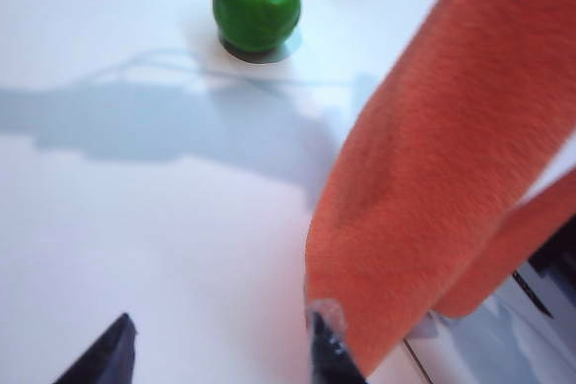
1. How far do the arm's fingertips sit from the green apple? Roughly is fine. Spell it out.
twelve inches
